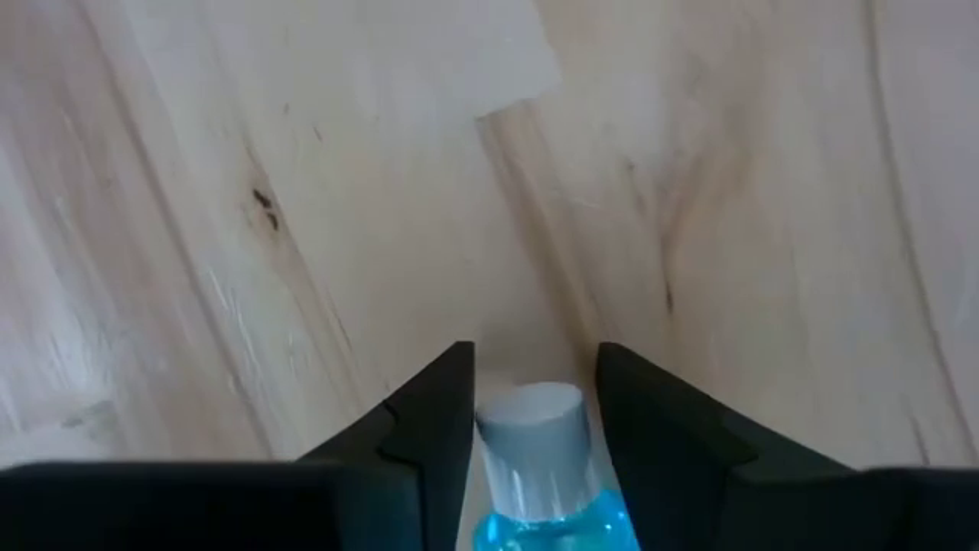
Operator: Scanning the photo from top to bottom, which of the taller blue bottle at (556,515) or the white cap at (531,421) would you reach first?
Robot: the white cap
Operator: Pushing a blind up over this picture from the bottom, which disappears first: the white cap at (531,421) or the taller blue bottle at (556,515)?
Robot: the taller blue bottle
